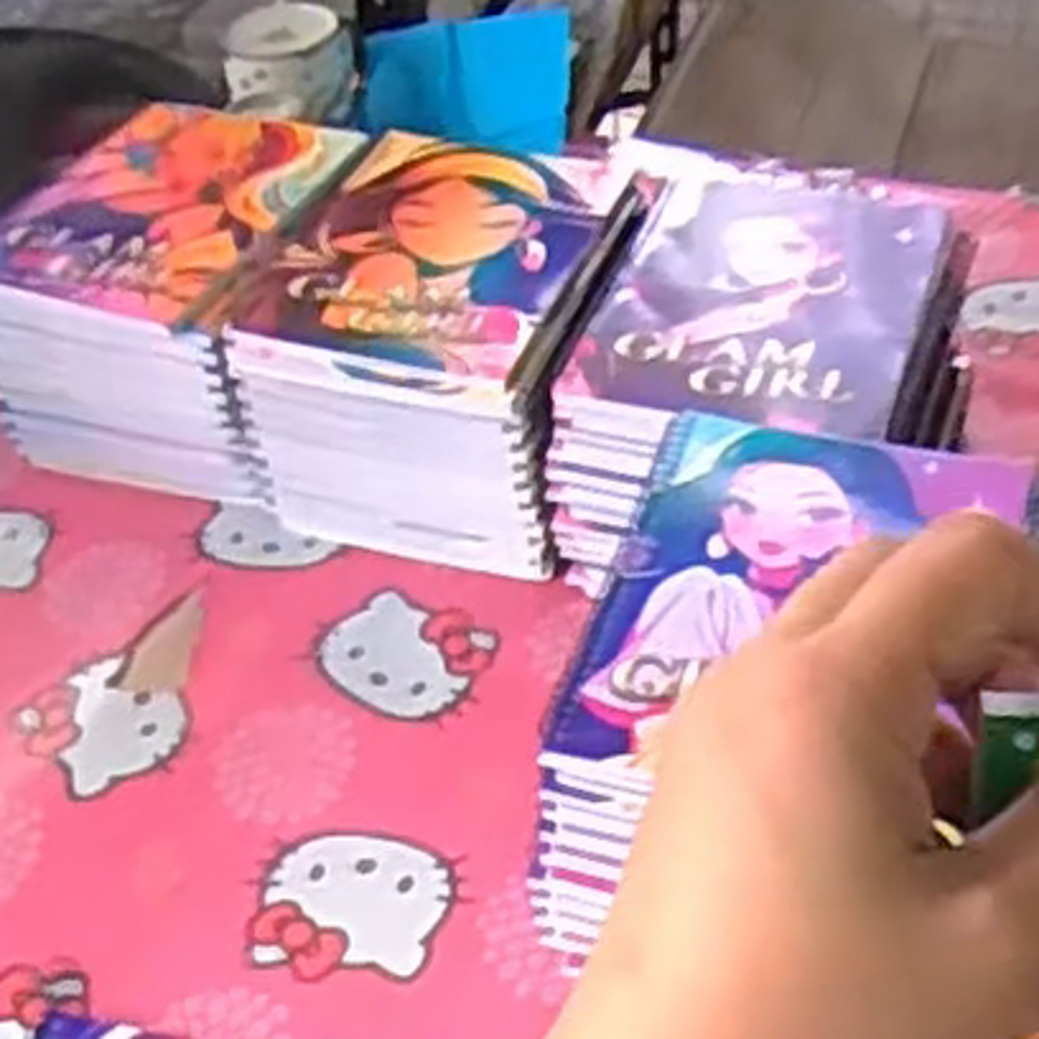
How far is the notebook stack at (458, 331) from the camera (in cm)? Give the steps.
Edge pixels: (461, 144), (361, 548)
Actual size ≈ 22.1 cm
Size in pixels = √((461 - 361)² + (548 - 144)²) = 416 px
Focal length ≈ 1700 px
Distance from the camera = focal length · actual size / size in pixels = 1700 · 22.1 / 416 = 90.3 cm
